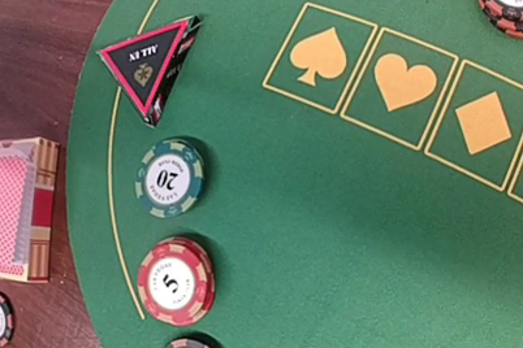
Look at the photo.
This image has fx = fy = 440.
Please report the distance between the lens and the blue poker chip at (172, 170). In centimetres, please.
Estimated at 22.4 cm.

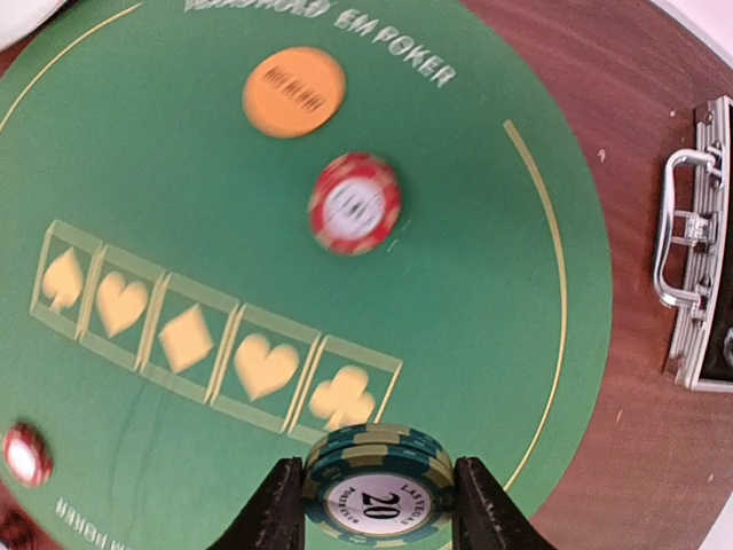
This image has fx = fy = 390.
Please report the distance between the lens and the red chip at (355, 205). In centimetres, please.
Estimated at 17.8 cm.

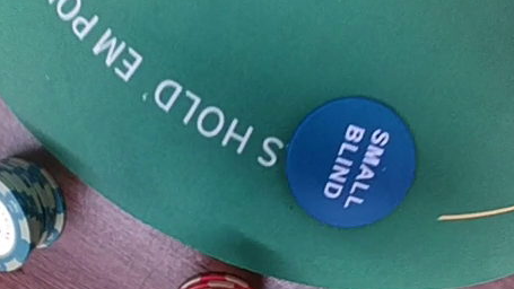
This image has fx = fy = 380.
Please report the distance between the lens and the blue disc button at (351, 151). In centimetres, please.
Estimated at 13.6 cm.

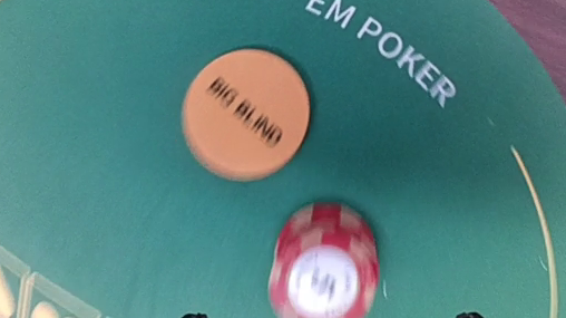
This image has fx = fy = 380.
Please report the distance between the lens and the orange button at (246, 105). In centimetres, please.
Estimated at 14.5 cm.

